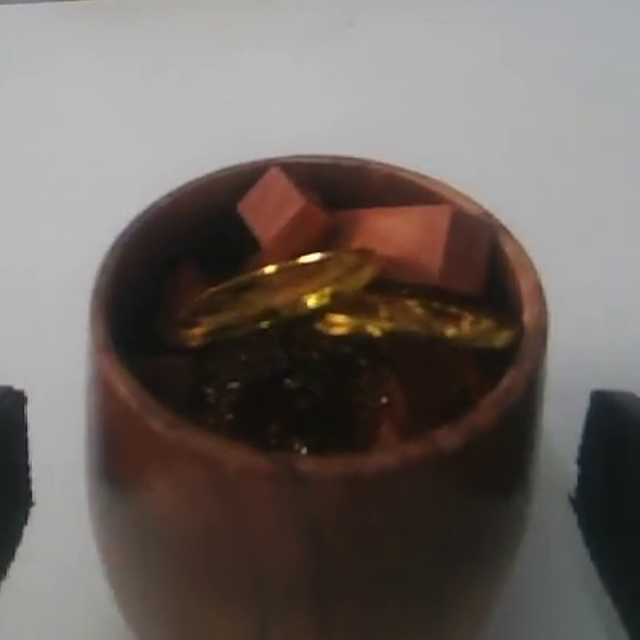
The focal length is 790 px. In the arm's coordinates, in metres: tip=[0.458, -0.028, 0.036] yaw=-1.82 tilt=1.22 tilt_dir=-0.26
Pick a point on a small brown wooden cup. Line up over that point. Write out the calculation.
Small brown wooden cup: at (319, 515)
Going straight down, the gripper lands at: (291, 601)
Gap right in the image ≈ 0.001 m
Gap up in the image ≈ -0.020 m (as if seen from straight overhead; perspective puts the point's pixel above the landing spot)
Image right, in the arm's axes = (cos(yaw), sin(yaw)) = (cos(-1.82), sin(-1.82)) = (-0.247, -0.969)
Image up, in the arm's axes = (-sin(yaw), cos(yaw)) = (0.969, -0.247)
Move = gap right × image right + gap up × image up = 0.001 × (-0.247, -0.969) + (-0.020) × (0.969, -0.247) = (-0.020, 0.004) m
New position = tip + move = (0.458, -0.028) + (-0.020, 0.004) = (0.438, -0.024) m
Distance to move = √((-0.020)² + 0.004²) = 0.02040 m
Already lined up (within 0.02 m)? 0.02040 ≥ 0.02, so no
